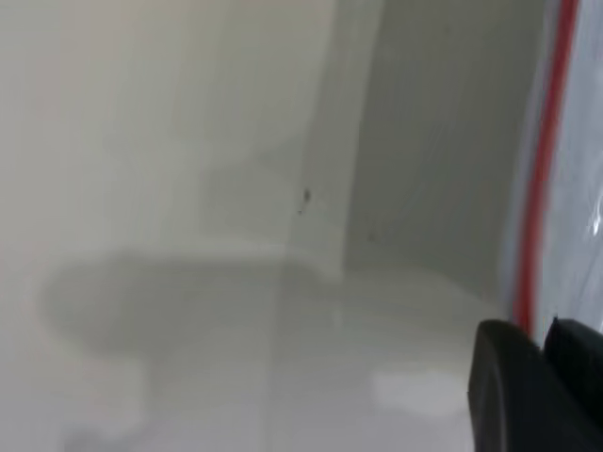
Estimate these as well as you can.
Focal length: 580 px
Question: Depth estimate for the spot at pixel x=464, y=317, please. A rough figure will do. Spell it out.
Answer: twenty-three centimetres

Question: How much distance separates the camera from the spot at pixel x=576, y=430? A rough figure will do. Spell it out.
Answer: nine centimetres

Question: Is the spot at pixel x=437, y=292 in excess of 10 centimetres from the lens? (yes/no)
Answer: yes

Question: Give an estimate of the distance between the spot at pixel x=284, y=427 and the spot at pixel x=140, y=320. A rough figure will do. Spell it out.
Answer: six centimetres

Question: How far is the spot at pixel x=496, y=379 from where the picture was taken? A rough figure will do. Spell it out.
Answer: eleven centimetres

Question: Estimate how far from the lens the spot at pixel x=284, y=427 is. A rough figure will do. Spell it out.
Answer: twenty-one centimetres

